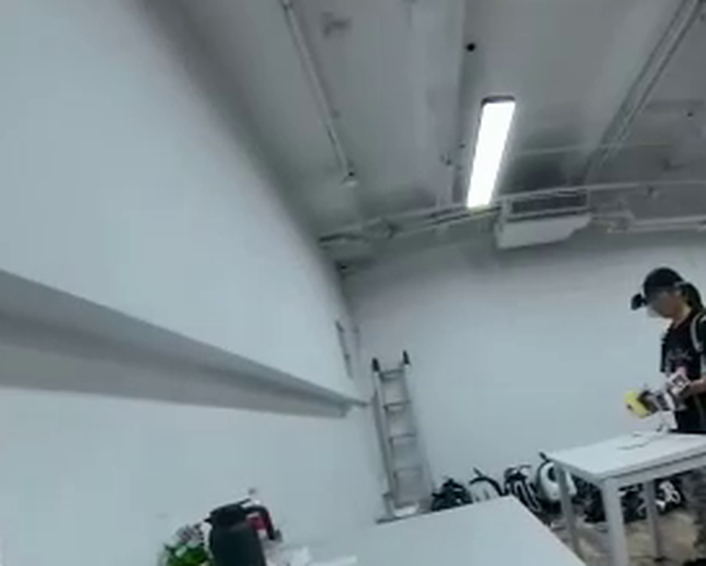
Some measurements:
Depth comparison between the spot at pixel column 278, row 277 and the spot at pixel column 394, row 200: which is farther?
The spot at pixel column 394, row 200.

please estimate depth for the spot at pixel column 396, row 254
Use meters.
Approximately 4.49 meters.

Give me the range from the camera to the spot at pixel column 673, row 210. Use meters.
Approximately 3.62 meters.

